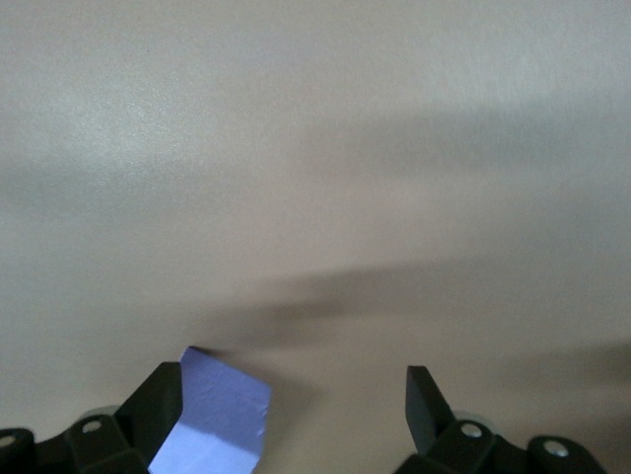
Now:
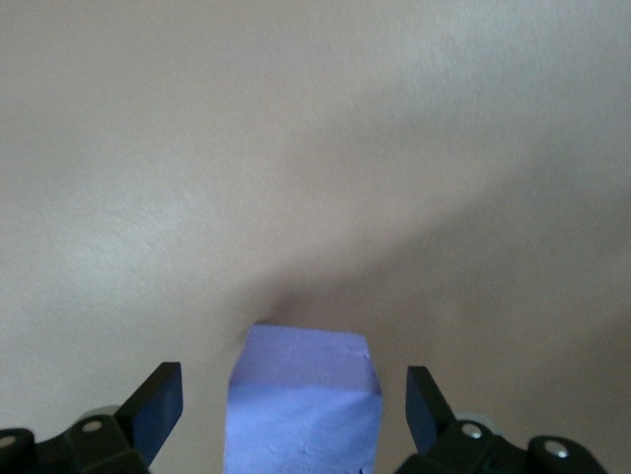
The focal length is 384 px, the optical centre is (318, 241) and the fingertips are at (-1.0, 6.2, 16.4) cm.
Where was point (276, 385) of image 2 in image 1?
[187, 425]
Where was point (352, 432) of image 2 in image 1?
out of view
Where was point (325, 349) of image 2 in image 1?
[235, 394]
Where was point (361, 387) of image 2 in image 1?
[247, 445]
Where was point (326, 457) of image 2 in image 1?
out of view
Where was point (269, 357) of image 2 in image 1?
[190, 392]
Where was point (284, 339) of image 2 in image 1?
[207, 373]
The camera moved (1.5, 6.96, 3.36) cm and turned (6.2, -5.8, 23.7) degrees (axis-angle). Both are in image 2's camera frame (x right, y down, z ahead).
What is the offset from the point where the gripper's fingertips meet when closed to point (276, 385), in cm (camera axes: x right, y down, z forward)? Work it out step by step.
Same point in image 1: (187, 425)
Lens distortion: small
Corrected for the turn = (187, 425) rotated by (-6.2, 5.8, -23.7) degrees = (317, 506)
Parallax in y = 506 - 385 = 121 px
Pixels from centre = 506 - 241 = 265 px
Depth = (focal length * move down - pixels from centre * move ahead) / parallax = (384 * 6.96 - 265 * 3.36) / 121 = (2672.64 - 890.4) / 121 = 1782.24 / 121 = 14.7 cm
Right of the camera = (x - centre x) * depth / focal length = (276 - 318) * 14.7 / 384 = -1.6 cm
Down from the camera = (y - centre y) * depth / focal length = (385 - 241) * 14.7 / 384 = 5.5 cm
Offset = (right, down, depth) - fingertips = (-1.6, 5.5, 14.7) - (-1.0, 6.2, 16.4) = (-0.6, -0.7, -1.7) cm
Between the fingers? yes
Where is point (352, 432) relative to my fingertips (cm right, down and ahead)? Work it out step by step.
Same point in image 1: out of view, so can't triangulate
Estimated depth ≈ 14.6 cm
Right of the camera = (x - centre x) * depth / focal length = (352 - 318) * 14.6 / 384 = 1.3 cm
Down from the camera = (y - centre y) * depth / focal length = (432 - 241) * 14.6 / 384 = 7.3 cm
Offset = (right, down, depth) - fingertips = (1.3, 7.3, 14.6) - (-1.0, 6.2, 16.4) = (2.3, 1.1, -1.8) cm
Between the fingers? maybe
